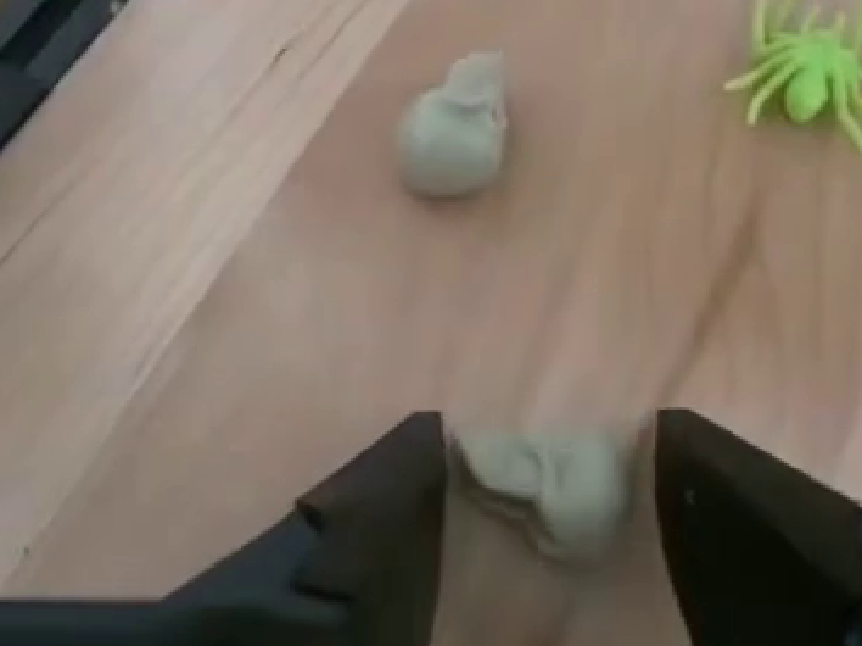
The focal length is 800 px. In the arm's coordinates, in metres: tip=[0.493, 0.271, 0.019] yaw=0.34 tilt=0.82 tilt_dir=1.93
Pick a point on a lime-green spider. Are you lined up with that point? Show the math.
Lime-green spider: pixel (809, 67)
Spot straight below the gripper: (546, 440)
Offset right in the picture ≈ 0.046 m
Offset up in the picture ≈ 0.062 m
Picture right, in the arm's axes = (cos(yaw), sin(yaw)) = (cos(0.34), sin(0.34)) = (0.943, 0.333)
Picture up, in the arm's axes = (-sin(yaw), cos(yaw)) = (-0.333, 0.943)
Move = offset right × picture right + offset up × picture up = 0.046 × (0.943, 0.333) + 0.062 × (-0.333, 0.943) = (0.023, 0.074) m
Target = tip + move = (0.493, 0.271) + (0.023, 0.074) = (0.516, 0.345) m
Length of the move = √(0.023² + 0.074²) = 0.077 m
Lined up (within 0.02 m)? 0.077 ≥ 0.02, so no
